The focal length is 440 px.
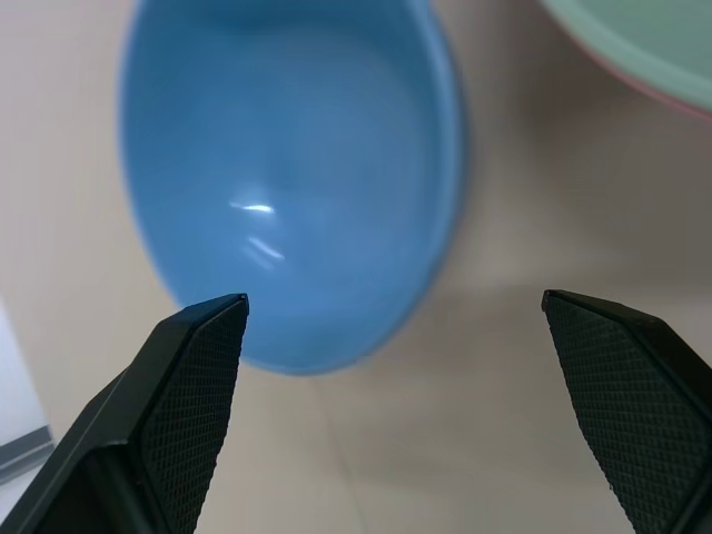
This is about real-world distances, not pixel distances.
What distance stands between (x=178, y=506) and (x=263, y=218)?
0.141 m

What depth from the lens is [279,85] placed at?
6.97 inches

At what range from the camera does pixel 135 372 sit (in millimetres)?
65

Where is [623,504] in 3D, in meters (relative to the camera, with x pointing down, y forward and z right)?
(0.041, 0.074, 0.046)

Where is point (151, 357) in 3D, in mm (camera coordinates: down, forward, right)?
(14, 68, -32)

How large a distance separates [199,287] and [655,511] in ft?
0.547

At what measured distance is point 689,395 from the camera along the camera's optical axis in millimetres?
61

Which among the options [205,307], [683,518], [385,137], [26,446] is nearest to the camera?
[683,518]

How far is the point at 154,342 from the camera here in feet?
0.235

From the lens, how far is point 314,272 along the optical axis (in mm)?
186

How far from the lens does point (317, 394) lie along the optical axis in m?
0.236

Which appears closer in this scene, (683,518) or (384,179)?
(683,518)

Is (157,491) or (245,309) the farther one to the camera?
(245,309)

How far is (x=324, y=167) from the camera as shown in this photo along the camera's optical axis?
18.2 centimetres

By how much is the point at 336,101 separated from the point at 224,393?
0.124m

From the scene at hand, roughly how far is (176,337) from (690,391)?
0.255 feet

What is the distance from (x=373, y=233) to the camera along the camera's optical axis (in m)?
0.170

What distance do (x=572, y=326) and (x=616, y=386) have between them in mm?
18

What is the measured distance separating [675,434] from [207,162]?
18.4 centimetres

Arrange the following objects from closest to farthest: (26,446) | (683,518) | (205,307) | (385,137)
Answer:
(683,518), (205,307), (385,137), (26,446)

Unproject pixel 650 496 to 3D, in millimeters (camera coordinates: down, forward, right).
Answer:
(36, 68, 46)

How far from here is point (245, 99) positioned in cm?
18.2

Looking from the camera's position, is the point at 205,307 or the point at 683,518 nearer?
the point at 683,518
